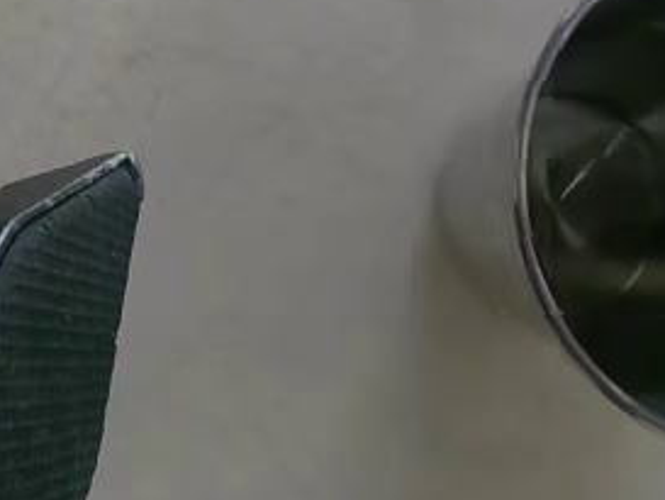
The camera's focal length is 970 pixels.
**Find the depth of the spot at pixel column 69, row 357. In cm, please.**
8.3cm or so.

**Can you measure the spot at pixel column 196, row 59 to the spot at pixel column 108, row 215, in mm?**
It's about 90mm.

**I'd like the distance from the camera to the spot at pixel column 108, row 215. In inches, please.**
That's 3.7in.

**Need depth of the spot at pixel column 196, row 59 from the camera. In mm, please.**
178mm.

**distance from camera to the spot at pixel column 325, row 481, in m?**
About 0.176m from the camera.

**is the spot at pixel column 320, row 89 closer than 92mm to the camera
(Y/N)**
N.

